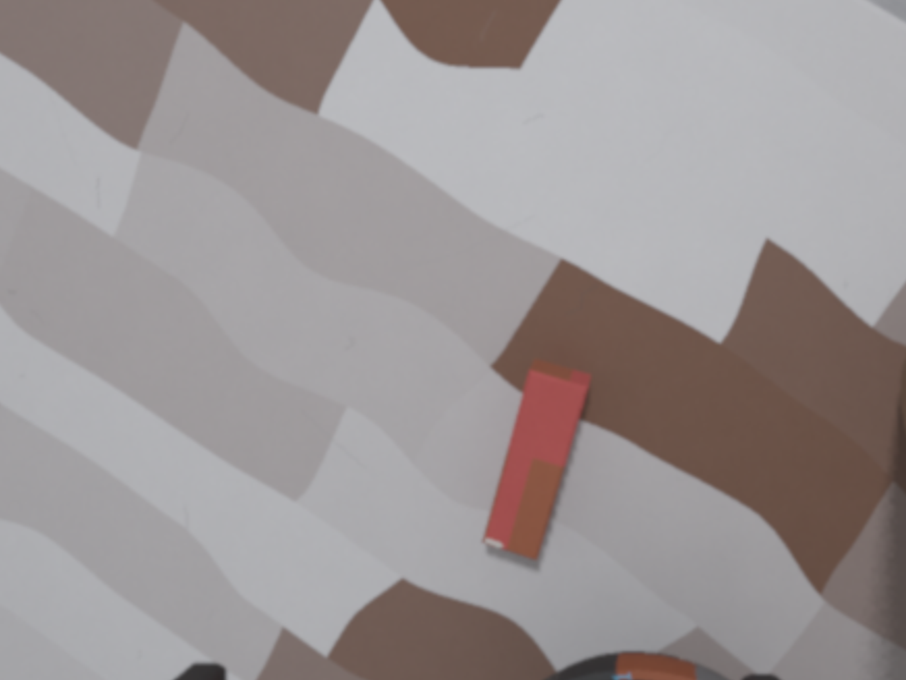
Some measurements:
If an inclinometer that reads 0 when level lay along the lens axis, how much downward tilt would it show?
72°
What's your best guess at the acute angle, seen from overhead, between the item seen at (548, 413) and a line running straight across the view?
76°
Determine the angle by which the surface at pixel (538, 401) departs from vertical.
90°
